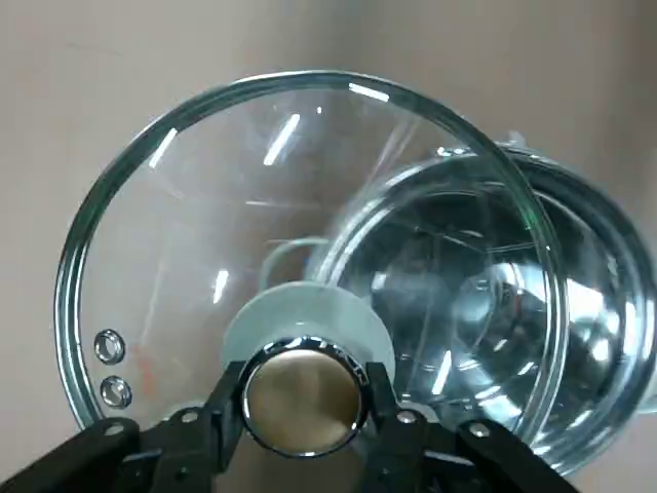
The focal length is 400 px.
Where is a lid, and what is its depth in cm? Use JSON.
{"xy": [124, 297], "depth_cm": 24.5}
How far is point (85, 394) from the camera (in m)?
0.188
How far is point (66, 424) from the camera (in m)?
0.426
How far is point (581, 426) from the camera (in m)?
0.238
